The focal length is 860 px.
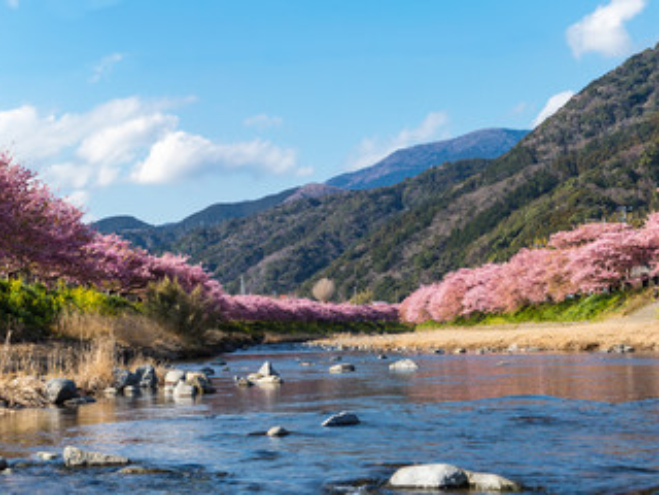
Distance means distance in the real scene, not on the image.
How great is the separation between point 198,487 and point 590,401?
31.8 feet

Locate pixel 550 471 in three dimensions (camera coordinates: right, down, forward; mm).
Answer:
(2224, 2256, 8814)

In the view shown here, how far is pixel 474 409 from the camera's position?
589 inches

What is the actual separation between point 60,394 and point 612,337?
1117 inches

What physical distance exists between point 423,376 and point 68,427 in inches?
528

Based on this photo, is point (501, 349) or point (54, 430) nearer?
point (54, 430)

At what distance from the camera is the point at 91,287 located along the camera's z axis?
2173 inches

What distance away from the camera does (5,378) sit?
691 inches

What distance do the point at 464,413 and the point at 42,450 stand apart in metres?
6.94

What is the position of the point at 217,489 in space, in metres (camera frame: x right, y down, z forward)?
(-1.08, 2.32, 8.17)

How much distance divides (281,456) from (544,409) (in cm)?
614

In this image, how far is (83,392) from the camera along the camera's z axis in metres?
19.6

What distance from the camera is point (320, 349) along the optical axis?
58543mm

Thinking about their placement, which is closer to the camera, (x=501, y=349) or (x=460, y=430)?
(x=460, y=430)

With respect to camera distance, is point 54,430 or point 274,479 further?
point 54,430

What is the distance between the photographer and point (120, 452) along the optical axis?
1064 centimetres

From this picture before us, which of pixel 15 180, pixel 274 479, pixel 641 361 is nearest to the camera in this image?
pixel 274 479

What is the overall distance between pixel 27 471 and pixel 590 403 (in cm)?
1008

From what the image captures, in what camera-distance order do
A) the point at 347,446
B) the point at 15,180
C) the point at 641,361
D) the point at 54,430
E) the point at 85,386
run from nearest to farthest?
the point at 347,446 → the point at 54,430 → the point at 85,386 → the point at 641,361 → the point at 15,180

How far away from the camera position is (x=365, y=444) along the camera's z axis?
11027mm

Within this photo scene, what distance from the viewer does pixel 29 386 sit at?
56.6 feet

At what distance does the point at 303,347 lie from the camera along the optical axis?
2552 inches

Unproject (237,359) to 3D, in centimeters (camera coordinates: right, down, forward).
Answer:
(-447, 544, 4136)
